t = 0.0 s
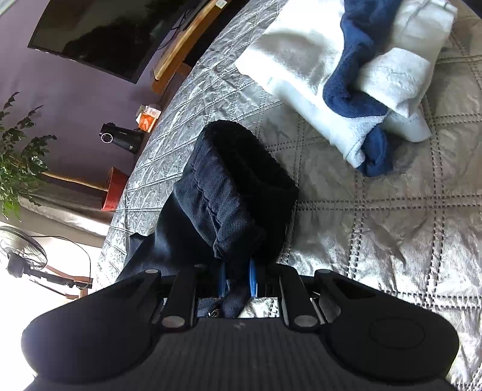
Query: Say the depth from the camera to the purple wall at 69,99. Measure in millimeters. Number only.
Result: 904
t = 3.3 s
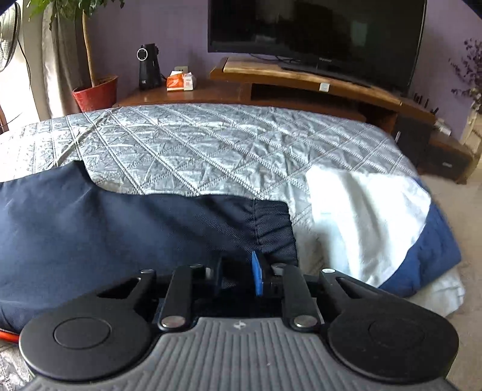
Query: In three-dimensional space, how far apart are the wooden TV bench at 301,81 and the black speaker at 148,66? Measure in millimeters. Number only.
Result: 730
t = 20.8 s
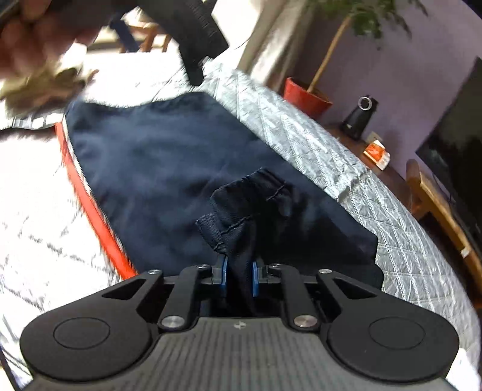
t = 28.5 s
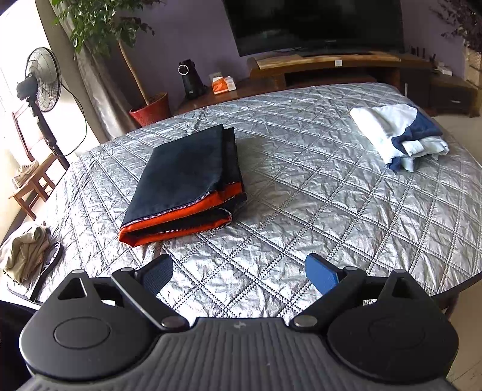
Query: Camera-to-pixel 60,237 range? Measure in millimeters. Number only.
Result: 415
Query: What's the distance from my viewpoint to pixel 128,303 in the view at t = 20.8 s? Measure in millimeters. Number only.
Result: 61
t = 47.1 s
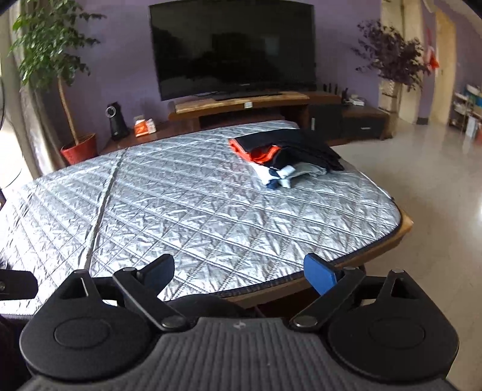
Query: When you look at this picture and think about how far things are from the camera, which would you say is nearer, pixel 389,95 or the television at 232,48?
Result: television at 232,48
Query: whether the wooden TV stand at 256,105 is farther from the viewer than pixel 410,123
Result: No.
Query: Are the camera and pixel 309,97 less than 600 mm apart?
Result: No.
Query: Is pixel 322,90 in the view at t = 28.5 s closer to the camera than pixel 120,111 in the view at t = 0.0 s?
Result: Yes.
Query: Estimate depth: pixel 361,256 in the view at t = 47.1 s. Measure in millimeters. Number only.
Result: 327
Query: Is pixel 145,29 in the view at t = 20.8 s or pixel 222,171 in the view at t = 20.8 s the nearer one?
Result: pixel 222,171 in the view at t = 20.8 s
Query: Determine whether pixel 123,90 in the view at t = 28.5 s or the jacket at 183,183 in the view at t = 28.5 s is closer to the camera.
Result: jacket at 183,183 in the view at t = 28.5 s
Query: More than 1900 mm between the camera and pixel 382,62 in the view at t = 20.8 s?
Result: No.
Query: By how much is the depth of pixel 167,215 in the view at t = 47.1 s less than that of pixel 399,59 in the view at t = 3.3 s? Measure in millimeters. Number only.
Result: 332
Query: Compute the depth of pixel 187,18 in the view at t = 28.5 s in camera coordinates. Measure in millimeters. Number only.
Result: 1013
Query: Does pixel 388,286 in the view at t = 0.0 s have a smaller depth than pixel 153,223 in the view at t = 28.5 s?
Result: Yes.
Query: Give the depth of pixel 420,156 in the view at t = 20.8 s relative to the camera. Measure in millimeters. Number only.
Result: 745
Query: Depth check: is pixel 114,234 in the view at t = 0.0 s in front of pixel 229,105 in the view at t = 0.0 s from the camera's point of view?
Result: No.
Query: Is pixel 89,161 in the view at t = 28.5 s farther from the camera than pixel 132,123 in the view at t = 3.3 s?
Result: Yes.
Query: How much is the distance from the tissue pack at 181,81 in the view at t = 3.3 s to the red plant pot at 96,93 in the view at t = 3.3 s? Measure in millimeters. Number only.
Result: 408
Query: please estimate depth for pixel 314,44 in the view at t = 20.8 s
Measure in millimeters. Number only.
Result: 982
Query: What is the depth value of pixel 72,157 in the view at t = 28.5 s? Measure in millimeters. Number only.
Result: 1222
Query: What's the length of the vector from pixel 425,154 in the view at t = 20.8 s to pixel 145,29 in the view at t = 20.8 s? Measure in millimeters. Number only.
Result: 1495
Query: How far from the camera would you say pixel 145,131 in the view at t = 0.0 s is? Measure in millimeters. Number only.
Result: 1012
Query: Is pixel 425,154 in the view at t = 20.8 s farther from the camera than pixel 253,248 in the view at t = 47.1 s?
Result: Yes.
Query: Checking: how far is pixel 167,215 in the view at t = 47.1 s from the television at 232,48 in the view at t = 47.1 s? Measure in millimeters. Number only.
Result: 1167
